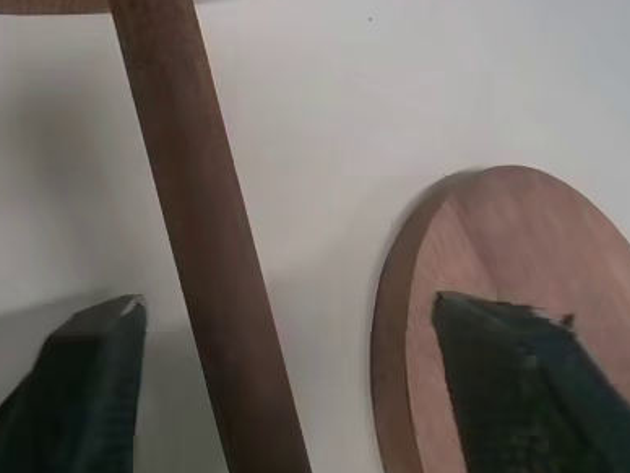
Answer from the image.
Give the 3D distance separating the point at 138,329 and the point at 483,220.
Somewhere around 11.0 cm.

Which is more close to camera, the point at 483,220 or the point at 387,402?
The point at 387,402 is the nearer one.

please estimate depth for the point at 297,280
I'd estimate 15.1 cm.

